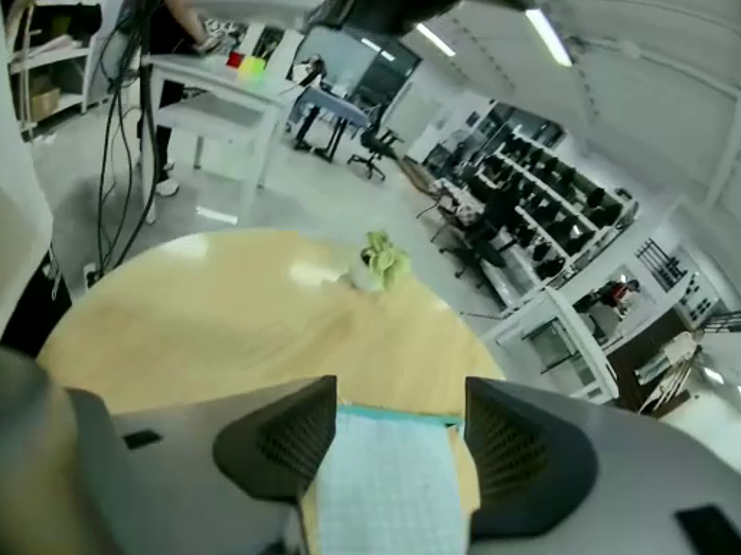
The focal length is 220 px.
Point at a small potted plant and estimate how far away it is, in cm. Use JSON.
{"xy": [382, 261], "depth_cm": 26.1}
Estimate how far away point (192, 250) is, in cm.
18.8
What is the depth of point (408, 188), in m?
3.86
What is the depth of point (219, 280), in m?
0.19
